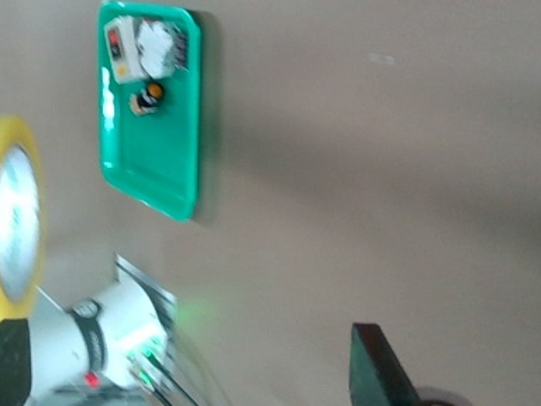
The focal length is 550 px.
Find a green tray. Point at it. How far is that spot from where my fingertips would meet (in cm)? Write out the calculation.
Where the fingertips would meet: at (195, 334), depth ≈ 16.4 cm
Green tray: at (151, 151), depth ≈ 93.1 cm
Forward = object depth − fingertip depth = 93.1 − 16.4 = 76.7 cm
Right of the fingertips ≈ -12.6 cm
Down from the fingertips ≈ -3.4 cm
Total distance = √(forward² + right² + down²) = √(76.7² + (-12.6)² + (-3.4)²) = 77.8 cm
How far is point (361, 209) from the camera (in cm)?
65.0
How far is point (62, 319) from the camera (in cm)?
94.1
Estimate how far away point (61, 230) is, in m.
1.276
